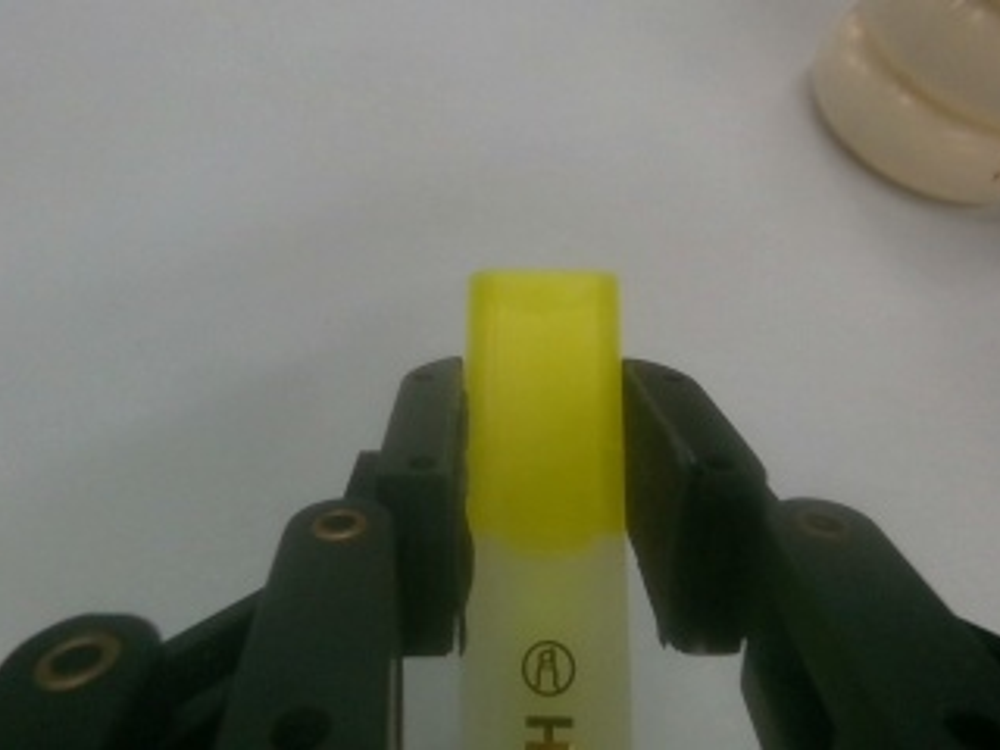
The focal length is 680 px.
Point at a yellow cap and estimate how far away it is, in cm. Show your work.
Pixel: (545, 351)
Edges: (545, 273), (545, 548)
Size in pixels = 548 - 273 = 275 px
True size ≈ 3.8 cm
Depth = focal length × true size / size in pixels = 680 × 3.8 / 275 = 9.4 cm
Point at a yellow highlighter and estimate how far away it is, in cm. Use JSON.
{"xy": [545, 682], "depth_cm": 8.3}
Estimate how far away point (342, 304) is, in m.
0.197
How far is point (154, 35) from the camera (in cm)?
24.2
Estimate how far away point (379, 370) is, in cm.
18.8
